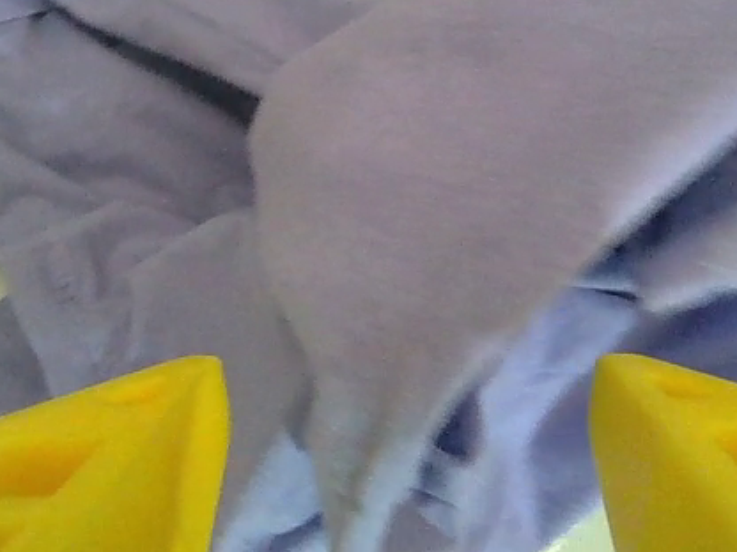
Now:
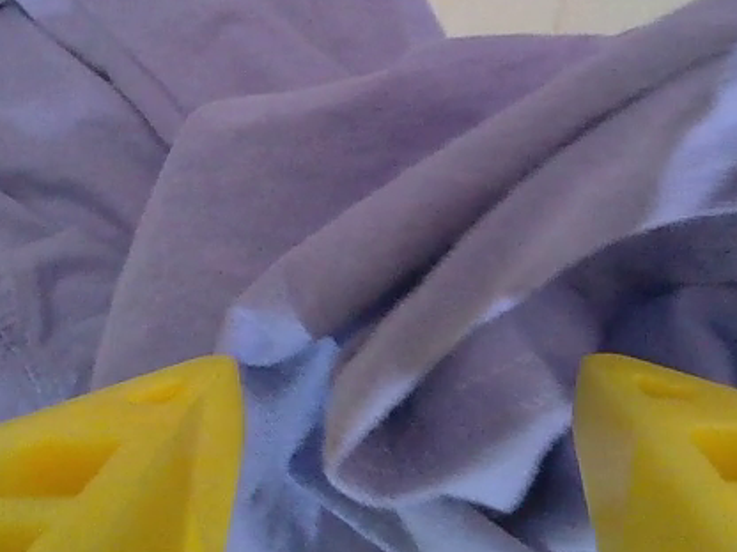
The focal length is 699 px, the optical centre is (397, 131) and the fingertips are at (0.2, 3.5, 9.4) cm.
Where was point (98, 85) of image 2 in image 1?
[139, 72]
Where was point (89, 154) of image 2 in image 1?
[136, 133]
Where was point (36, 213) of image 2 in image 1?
[90, 189]
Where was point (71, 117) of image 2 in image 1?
[116, 103]
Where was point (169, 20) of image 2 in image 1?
[209, 5]
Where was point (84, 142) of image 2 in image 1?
[130, 123]
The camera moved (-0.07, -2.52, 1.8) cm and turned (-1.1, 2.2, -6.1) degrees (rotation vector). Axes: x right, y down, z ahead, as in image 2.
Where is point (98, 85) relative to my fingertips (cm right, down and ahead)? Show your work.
Same point in image 1: (139, 72)
Lens distortion: small
Without the rotation = (139, 72) rotated by (1.1, -2.2, 6.1) degrees = (116, 28)
Shift in y = 28 - 85 = -57 px
Pixels from centre = 28 - 131 = -103 px
Depth = (focal length * move down - pixels from centre * move ahead) / shift = (699 * (-2.52) - (-103) * 1.8) / (-57) = (-1761.48 - (-185.4)) / (-57) = -1576.08 / (-57) = 27.7 cm
Right of the camera = (x - centre x) * depth / focal length = (98 - 397) * 27.7 / 699 = -11.8 cm
Down from the camera = (y - centre y) * depth / focal length = (85 - 131) * 27.7 / 699 = -1.8 cm
From the fingertips = (right, down, depth) - fingertips = (-11.8, -1.8, 27.7) - (0.2, 3.5, 9.4) = (-12.0, -5.3, 18.3) cm
Between the fingers? no
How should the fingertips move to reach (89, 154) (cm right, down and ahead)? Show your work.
Same point in image 1: (136, 133)
Lens distortion: small
Without the rotation = (136, 133) rotated by (1.1, -2.2, 6.1) degrees = (107, 90)
Shift in y = 90 - 154 = -64 px
Pixels from centre = 90 - 131 = -41 px
Depth = (focal length * move down - pixels from centre * move ahead) / shift = (699 * (-2.52) - (-41) * 1.8) / (-64) = (-1761.48 - (-73.8)) / (-64) = -1687.68 / (-64) = 26.4 cm
Right of the camera = (x - centre x) * depth / focal length = (89 - 397) * 26.4 / 699 = -11.6 cm
Down from the camera = (y - centre y) * depth / focal length = (154 - 131) * 26.4 / 699 = 0.9 cm
From the fingertips = (right, down, depth) - fingertips = (-11.6, 0.9, 26.4) - (0.2, 3.5, 9.4) = (-11.8, -2.6, 17.0) cm
Between the fingers? no
